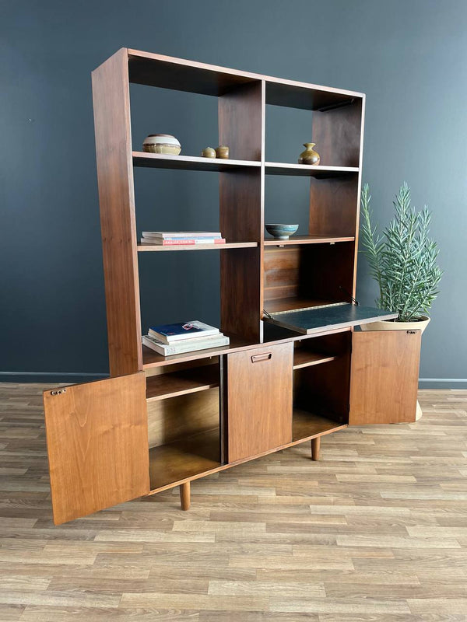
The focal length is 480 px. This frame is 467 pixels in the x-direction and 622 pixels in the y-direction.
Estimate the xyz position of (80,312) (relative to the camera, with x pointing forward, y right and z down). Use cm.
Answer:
(348, -112, 1)

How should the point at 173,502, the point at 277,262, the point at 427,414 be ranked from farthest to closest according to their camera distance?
the point at 427,414 > the point at 277,262 > the point at 173,502

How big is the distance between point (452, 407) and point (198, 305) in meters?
1.90

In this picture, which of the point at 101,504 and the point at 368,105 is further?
the point at 368,105

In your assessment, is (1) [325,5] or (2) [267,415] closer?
(2) [267,415]

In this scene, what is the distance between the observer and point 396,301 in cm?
295

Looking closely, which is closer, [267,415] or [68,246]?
[267,415]

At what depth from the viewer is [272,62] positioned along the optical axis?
3.20m

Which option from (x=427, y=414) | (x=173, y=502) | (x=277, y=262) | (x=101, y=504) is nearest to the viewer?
(x=101, y=504)

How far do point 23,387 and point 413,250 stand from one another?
2880 mm

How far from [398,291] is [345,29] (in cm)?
179

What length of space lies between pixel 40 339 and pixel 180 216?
1394mm

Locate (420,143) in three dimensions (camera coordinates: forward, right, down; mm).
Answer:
(3287, 1293, -1159)

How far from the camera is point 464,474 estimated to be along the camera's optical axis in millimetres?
2418

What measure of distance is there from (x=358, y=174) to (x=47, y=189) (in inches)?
84.0

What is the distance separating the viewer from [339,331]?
245 cm

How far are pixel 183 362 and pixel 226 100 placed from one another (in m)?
1.26

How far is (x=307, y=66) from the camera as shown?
3213mm

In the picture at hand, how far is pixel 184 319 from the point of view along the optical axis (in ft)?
11.4

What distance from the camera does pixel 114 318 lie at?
209 centimetres

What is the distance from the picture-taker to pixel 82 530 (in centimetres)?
200

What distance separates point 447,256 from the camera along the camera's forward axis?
11.2ft

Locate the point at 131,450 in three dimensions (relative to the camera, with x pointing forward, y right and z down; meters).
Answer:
(1.87, -0.40, 0.55)
